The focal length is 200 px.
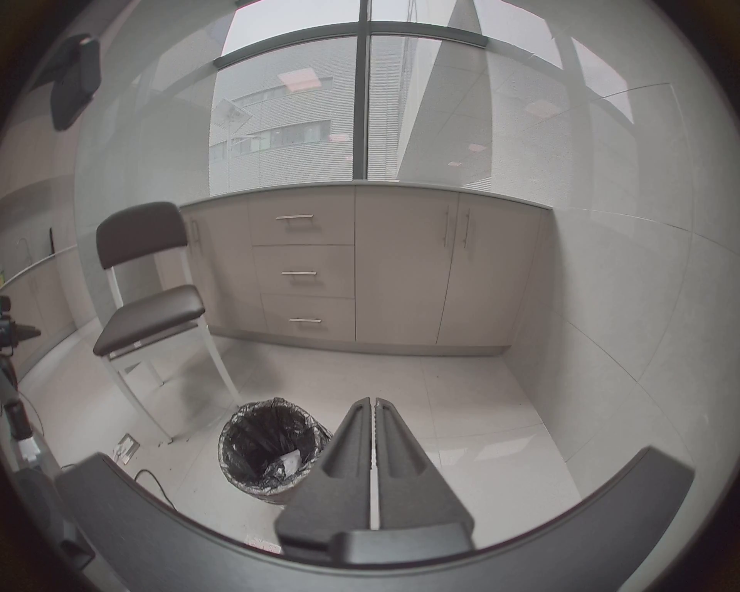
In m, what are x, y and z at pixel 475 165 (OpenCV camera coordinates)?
(0.642, -0.790, 0.992)

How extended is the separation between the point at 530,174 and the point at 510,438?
123.7cm

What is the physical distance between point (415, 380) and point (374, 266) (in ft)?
1.759

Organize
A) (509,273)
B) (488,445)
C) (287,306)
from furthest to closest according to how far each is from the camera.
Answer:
(287,306) → (509,273) → (488,445)

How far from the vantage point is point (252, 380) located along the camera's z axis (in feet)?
2.595

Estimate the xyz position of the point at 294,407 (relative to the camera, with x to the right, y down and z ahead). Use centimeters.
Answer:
(-18.5, 27.3, 43.6)

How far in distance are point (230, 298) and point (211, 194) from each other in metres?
0.979

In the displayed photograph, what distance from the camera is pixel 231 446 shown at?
1.069 feet

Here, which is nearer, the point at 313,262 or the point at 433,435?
the point at 433,435

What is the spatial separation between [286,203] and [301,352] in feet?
2.389

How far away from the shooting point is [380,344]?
983 mm

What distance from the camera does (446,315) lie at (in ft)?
2.737

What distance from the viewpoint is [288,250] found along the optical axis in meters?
0.769

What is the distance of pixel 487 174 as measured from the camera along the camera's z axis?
1.004m

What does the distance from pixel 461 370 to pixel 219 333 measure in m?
1.411

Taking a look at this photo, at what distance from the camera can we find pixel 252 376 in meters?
0.817

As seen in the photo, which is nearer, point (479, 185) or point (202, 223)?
point (202, 223)

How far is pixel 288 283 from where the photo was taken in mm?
830

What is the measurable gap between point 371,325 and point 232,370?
2.380ft

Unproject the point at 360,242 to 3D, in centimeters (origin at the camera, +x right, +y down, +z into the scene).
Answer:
(-3.2, -20.1, 73.8)

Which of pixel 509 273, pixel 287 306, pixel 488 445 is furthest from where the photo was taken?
pixel 287 306

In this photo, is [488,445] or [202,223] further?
[202,223]

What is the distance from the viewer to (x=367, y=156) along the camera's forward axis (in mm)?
996
